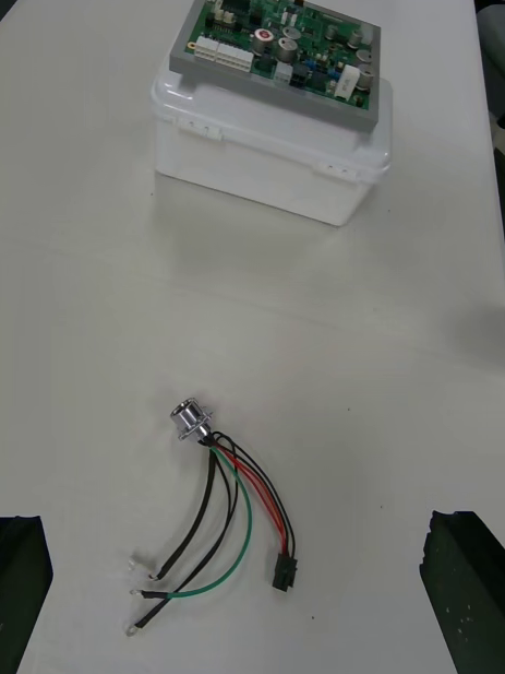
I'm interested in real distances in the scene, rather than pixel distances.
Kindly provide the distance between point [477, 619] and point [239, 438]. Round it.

roughly 31 cm

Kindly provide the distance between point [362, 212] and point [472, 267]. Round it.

roughly 16 cm

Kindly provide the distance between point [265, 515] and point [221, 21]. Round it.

roughly 46 cm

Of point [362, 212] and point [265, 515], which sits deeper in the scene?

point [362, 212]

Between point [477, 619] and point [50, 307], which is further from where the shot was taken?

point [50, 307]

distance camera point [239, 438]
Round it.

roughly 39 cm

